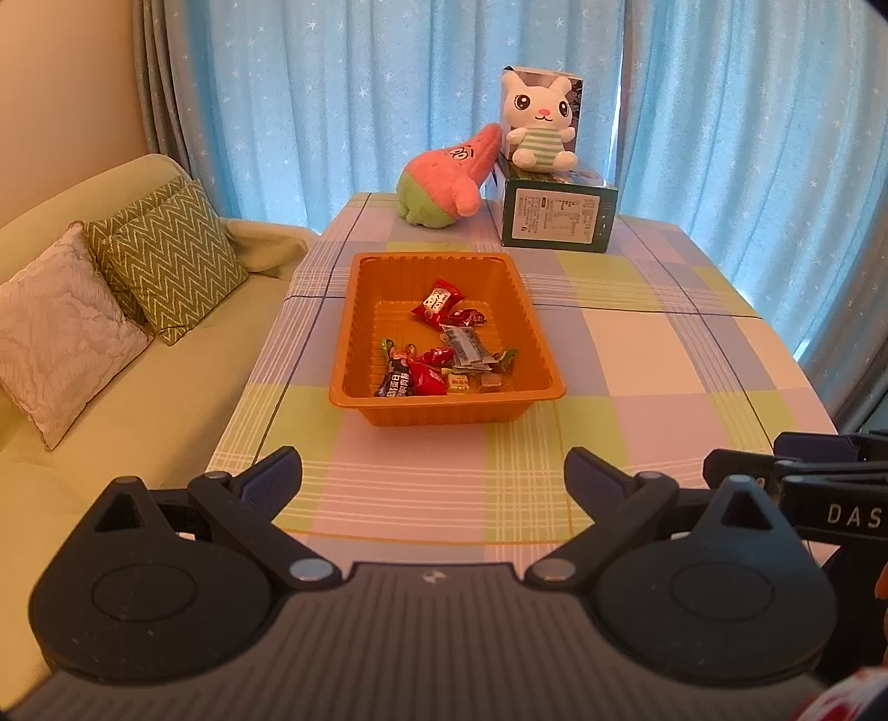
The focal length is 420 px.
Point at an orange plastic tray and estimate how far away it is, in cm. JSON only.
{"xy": [387, 284], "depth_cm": 56.3}
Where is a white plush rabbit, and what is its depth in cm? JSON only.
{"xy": [538, 111], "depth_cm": 59.7}
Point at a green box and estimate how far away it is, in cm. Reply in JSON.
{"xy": [562, 211], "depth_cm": 67.3}
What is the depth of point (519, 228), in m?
0.695
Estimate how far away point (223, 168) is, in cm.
124.0
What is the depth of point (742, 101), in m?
0.653
